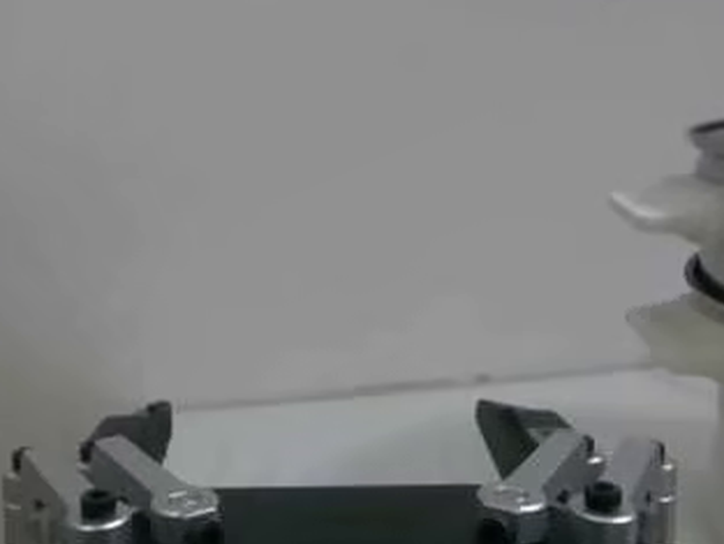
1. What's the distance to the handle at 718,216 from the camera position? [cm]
33.0
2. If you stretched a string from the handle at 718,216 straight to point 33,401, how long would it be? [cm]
59.5
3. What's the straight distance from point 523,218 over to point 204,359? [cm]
30.7
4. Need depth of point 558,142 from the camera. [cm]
65.4
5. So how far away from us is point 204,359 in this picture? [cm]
68.3
